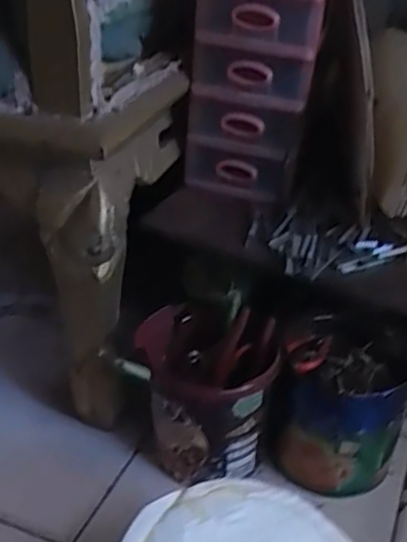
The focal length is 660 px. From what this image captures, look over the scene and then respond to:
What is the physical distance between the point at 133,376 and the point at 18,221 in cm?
34.0

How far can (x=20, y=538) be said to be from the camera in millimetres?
667

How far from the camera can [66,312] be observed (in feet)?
2.25

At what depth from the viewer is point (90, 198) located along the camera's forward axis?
0.60 metres

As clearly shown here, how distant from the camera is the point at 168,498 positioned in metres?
0.54

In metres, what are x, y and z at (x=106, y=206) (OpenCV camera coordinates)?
(-0.088, -0.059, 0.604)

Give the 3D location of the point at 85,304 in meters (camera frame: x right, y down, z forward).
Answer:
(-0.120, 0.034, 0.675)

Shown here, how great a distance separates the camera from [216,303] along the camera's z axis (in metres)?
0.75

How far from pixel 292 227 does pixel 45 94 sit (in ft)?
0.93

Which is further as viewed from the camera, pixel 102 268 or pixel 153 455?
pixel 153 455

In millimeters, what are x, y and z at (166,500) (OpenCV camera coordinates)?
(-30, 189, 541)

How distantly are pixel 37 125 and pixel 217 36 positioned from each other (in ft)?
0.77

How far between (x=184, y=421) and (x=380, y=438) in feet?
0.68

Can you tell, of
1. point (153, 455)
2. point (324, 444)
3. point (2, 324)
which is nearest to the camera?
point (324, 444)

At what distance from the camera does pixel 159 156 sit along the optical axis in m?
0.76

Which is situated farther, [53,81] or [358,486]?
[358,486]

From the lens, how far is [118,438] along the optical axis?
2.509ft

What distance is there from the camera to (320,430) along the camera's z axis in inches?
26.06

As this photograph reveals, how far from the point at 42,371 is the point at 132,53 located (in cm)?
40.5

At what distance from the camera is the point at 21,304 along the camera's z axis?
0.99 meters

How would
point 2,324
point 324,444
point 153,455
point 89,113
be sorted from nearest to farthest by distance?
1. point 89,113
2. point 324,444
3. point 153,455
4. point 2,324

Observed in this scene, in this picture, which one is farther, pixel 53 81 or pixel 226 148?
pixel 226 148

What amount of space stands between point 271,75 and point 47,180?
26.8 cm
